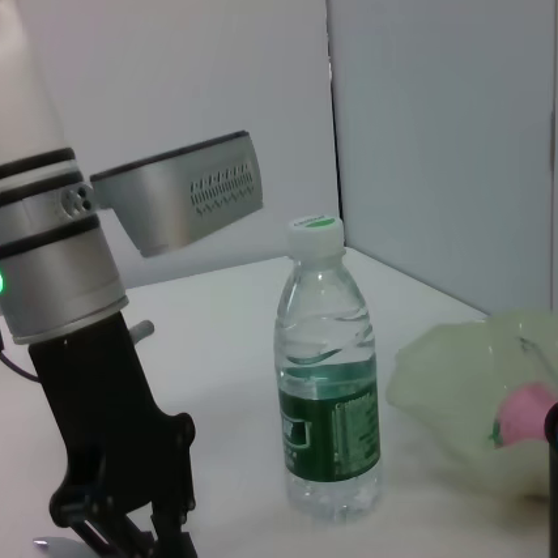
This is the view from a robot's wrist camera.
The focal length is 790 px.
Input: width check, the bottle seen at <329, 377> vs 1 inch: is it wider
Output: yes
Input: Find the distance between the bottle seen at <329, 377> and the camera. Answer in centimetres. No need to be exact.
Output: around 44 centimetres
